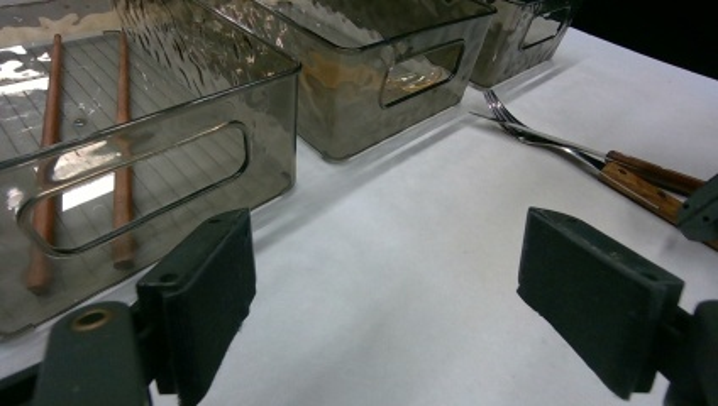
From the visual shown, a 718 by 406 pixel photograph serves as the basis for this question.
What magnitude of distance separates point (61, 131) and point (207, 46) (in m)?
0.105

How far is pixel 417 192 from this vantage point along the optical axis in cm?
23.2

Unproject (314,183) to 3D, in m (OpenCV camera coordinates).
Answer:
(-0.028, -0.012, 0.225)

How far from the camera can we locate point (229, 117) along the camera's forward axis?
0.153m

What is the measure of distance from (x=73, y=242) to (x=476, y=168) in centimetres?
22.8

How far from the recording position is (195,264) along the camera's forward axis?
69 mm

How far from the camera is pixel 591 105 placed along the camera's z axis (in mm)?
346

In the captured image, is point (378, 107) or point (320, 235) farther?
point (378, 107)

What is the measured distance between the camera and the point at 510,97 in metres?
0.336

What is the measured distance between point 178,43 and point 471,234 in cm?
23.2

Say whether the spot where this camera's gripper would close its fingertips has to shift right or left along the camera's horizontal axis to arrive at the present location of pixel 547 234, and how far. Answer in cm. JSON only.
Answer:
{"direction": "right", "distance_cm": 3.6}

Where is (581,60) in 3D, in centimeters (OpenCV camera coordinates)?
(25.6, -16.5, 42.0)

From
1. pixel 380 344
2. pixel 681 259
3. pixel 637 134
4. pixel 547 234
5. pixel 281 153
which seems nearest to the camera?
pixel 547 234

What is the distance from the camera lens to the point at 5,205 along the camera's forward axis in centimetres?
11.1

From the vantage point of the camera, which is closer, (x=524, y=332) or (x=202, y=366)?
(x=202, y=366)

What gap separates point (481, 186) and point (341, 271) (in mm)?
117

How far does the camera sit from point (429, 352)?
6.30 inches

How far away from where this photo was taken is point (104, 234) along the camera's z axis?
14.4 centimetres

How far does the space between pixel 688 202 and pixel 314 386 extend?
9.06 inches

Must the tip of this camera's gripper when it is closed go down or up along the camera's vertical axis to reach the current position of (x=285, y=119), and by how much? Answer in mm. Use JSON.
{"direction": "up", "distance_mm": 48}

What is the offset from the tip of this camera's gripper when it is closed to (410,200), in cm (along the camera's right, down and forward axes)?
(2.2, -0.9, 11.2)

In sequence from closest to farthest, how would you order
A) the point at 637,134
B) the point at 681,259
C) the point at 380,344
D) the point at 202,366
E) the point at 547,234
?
the point at 202,366, the point at 547,234, the point at 380,344, the point at 681,259, the point at 637,134

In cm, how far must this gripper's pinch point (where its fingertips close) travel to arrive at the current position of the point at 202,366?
6.4

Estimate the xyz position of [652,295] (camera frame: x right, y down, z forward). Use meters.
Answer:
(0.052, 0.016, 0.064)

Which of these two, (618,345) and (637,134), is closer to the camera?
(618,345)

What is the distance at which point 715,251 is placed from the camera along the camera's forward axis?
0.228m

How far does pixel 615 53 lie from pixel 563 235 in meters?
0.493
